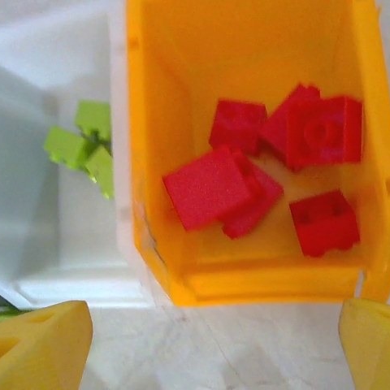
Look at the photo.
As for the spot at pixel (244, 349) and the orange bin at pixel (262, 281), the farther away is the spot at pixel (244, 349).
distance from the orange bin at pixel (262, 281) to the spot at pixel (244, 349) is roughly 70 millimetres
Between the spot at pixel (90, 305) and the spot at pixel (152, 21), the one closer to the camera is the spot at pixel (152, 21).
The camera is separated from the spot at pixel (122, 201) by 162 millimetres.
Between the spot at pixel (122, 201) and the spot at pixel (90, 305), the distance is 94 millimetres.
